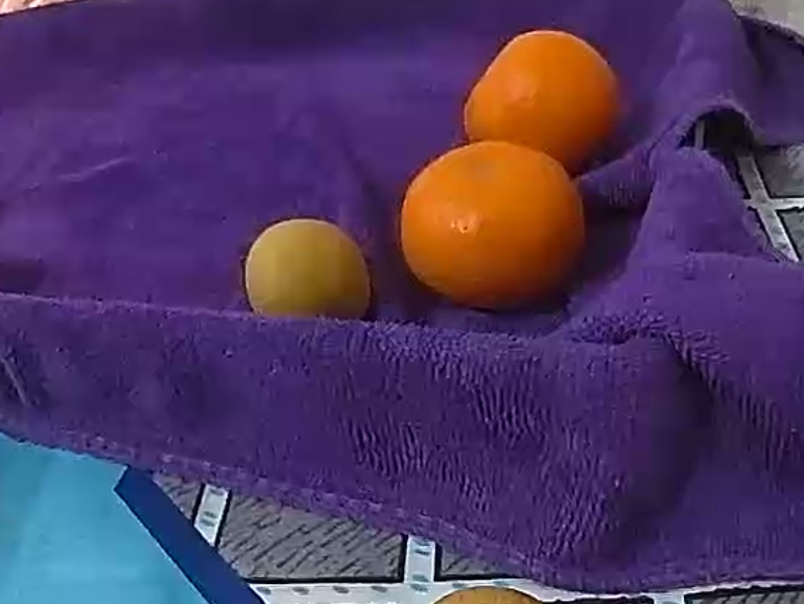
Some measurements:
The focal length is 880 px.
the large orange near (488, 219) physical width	4.0 centimetres
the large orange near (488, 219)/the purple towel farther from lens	The large orange
